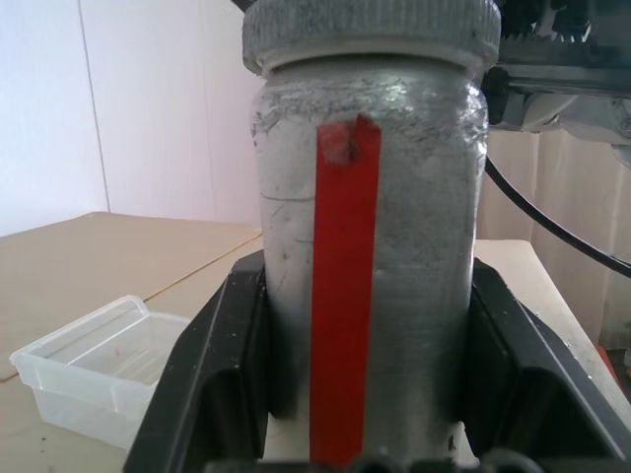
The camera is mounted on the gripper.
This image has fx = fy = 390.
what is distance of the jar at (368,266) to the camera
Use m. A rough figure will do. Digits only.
0.06
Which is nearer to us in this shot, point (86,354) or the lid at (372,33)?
lid at (372,33)
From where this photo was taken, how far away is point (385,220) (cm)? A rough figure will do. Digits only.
6
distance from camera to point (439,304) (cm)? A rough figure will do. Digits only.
6
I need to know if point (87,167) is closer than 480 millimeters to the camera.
No.
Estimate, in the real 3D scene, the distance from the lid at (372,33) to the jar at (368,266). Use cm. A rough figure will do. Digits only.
3
